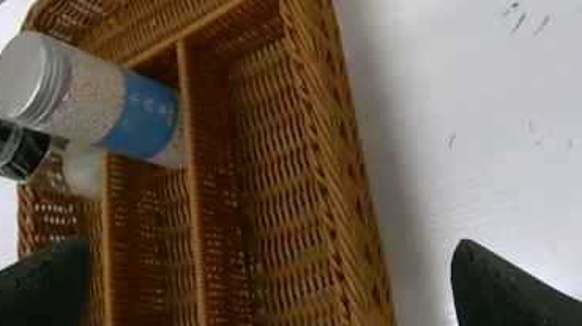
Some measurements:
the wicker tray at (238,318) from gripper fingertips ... 261 millimeters.
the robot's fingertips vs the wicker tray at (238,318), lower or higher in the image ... Higher.
